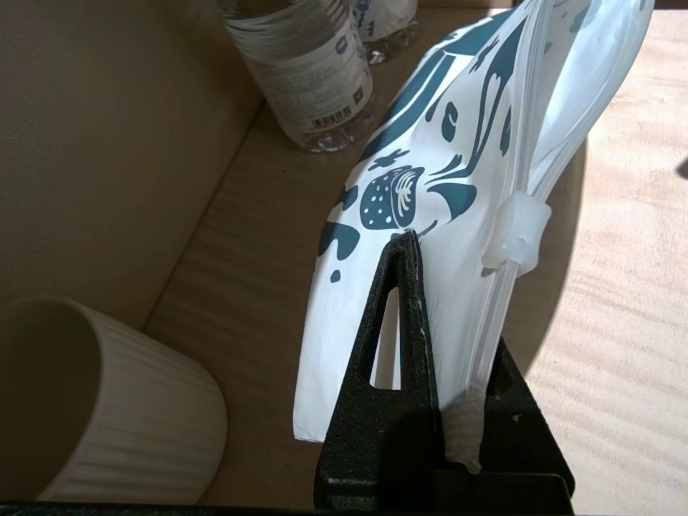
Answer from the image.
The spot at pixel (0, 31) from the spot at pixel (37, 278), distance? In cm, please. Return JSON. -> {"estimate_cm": 10.9}
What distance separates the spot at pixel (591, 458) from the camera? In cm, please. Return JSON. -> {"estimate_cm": 19.6}
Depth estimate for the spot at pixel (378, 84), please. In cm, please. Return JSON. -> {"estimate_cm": 34.4}
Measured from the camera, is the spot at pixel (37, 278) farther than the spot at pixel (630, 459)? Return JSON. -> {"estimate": true}
